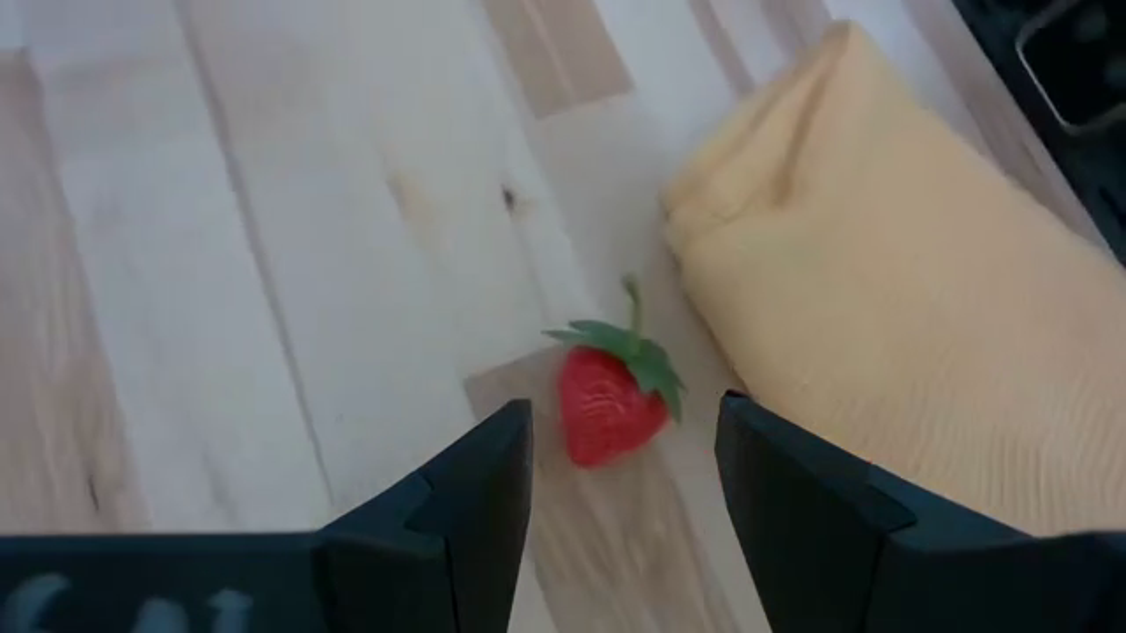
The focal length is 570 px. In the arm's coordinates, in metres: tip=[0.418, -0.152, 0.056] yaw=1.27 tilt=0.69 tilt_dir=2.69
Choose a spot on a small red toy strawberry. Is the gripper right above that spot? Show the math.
Small red toy strawberry: at (620, 385)
Going straight down, the gripper lands at: (589, 446)
Gap right in the picture ≈ 0.006 m
Gap up in the picture ≈ 0.013 m
Picture right, in the arm's axes = (cos(yaw), sin(yaw)) = (cos(1.27), sin(1.27)) = (0.296, 0.955)
Picture up, in the arm's axes = (-sin(yaw), cos(yaw)) = (-0.955, 0.296)
Move = gap right * picture right + gap up * picture up = 0.006 * (0.296, 0.955) + 0.013 * (-0.955, 0.296) = (-0.011, 0.010) m
Target = tip + move = (0.418, -0.152) + (-0.011, 0.010) = (0.407, -0.142) m
Length of the move = sqrt((-0.011)^2 + 0.010^2) = 0.015 m
Lined up (within 0.02 m)? 0.015 < 0.02, so yes
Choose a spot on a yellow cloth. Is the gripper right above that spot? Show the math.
Yellow cloth: at (912, 308)
Going straight down, the gripper lands at: (589, 446)
Gap right in the picture ≈ 0.095 m
Gap up in the picture ≈ 0.040 m
Picture right, in the arm's axes = (cos(yaw), sin(yaw)) = (cos(1.27), sin(1.27)) = (0.296, 0.955)
Picture up, in the arm's axes = (-sin(yaw), cos(yaw)) = (-0.955, 0.296)
Move = gap right * picture right + gap up * picture up = 0.095 * (0.296, 0.955) + 0.040 * (-0.955, 0.296) = (-0.010, 0.103) m
Target = tip + move = (0.418, -0.152) + (-0.010, 0.103) = (0.408, -0.049) m
Length of the move = sqrt((-0.010)^2 + 0.103^2) = 0.103 m
Lined up (within 0.02 m)? 0.103 >= 0.02, so no
